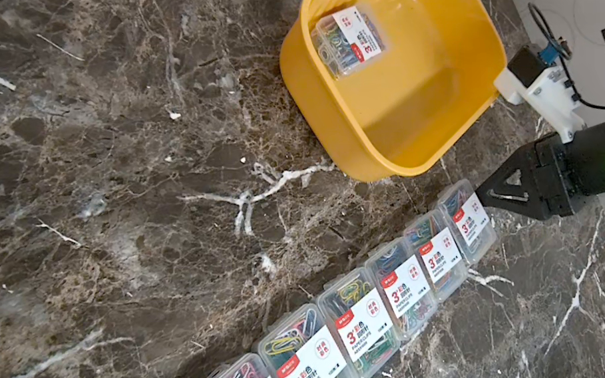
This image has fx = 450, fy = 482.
camera-to-spot at pixel (x=590, y=209) distance: 60 cm
real distance the spot at pixel (x=598, y=8) to the spot at pixel (x=467, y=345): 50 cm
depth diff the spot at pixel (x=491, y=56) - the spot at pixel (x=279, y=305): 12 cm
front-most of the spot at pixel (x=410, y=219), the spot at pixel (x=598, y=8): the spot at pixel (x=410, y=219)
